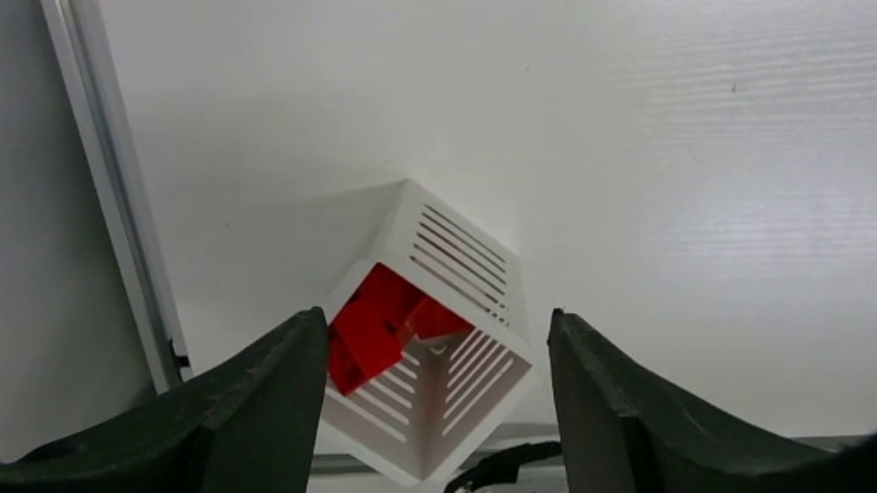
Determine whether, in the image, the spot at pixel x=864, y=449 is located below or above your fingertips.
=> below
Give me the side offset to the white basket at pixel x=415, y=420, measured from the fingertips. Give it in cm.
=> left 1.6 cm
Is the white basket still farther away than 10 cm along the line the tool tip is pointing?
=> no
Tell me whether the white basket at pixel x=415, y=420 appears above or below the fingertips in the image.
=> below
